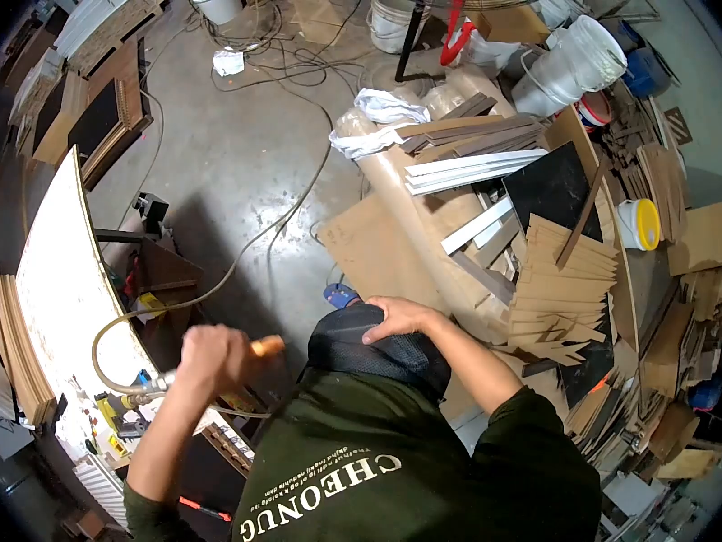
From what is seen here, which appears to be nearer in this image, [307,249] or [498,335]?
[498,335]

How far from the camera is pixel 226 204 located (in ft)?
3.989

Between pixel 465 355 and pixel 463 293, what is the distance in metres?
0.676

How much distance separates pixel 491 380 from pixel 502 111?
1179mm

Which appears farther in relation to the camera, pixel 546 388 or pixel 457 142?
pixel 546 388

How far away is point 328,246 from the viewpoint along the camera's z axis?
3.911ft

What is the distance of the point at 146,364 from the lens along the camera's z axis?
0.468 m

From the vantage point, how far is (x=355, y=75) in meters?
1.193

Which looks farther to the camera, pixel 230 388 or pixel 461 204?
pixel 461 204

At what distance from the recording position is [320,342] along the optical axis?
44.9 centimetres

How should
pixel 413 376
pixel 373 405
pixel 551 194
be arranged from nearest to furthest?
1. pixel 373 405
2. pixel 413 376
3. pixel 551 194

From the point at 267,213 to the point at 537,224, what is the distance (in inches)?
44.36

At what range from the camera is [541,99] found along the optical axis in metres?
0.995

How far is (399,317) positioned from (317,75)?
4.478 ft

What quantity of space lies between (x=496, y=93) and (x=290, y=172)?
3.483ft

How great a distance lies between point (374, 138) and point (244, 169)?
0.680m

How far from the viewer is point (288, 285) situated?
1268 mm

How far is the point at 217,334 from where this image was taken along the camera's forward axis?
283 millimetres

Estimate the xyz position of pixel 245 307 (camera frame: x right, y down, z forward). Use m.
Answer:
(-0.546, 0.172, 1.233)

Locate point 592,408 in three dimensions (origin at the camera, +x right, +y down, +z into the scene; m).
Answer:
(1.638, 0.991, 1.272)

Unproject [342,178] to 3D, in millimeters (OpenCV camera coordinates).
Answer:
(-88, -426, 1235)

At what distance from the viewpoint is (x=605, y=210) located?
78.9cm

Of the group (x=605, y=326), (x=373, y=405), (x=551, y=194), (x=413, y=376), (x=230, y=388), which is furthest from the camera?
(x=605, y=326)
